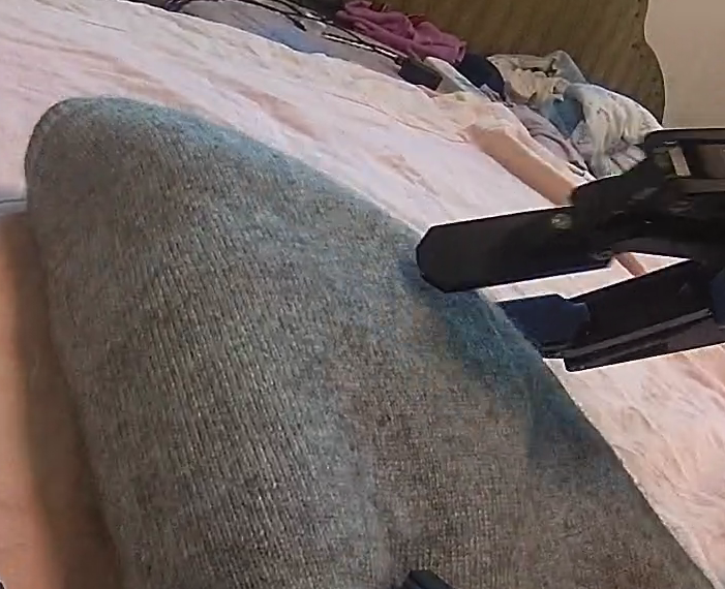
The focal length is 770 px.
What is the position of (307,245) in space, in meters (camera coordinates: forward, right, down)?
(0.209, -0.015, -0.013)

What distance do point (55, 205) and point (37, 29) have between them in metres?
0.33

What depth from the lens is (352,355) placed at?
0.18 meters

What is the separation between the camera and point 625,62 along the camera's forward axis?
2215 mm

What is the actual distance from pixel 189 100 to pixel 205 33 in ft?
0.85

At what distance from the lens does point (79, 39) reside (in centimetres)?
50.1

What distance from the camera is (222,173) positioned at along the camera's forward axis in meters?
0.22

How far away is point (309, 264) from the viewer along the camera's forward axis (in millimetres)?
202

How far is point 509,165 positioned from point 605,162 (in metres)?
0.75

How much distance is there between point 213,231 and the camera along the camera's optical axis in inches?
7.65

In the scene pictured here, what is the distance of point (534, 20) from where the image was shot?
1986mm

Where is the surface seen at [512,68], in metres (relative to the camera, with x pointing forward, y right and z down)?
(1.922, 0.399, -0.580)

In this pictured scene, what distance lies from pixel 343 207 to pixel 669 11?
2.31 meters

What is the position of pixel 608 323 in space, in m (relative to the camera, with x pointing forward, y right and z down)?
(0.255, 0.084, 0.008)

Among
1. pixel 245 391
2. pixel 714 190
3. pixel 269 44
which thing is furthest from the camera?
pixel 269 44

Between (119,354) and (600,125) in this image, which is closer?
(119,354)

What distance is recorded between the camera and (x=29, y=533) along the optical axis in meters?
0.17

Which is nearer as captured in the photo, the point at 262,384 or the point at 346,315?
the point at 262,384

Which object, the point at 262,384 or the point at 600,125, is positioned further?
the point at 600,125

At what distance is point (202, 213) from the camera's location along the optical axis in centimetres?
20.0

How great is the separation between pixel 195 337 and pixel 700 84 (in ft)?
8.56

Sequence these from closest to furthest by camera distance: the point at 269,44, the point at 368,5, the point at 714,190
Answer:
the point at 714,190, the point at 269,44, the point at 368,5

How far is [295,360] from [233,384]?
18 millimetres
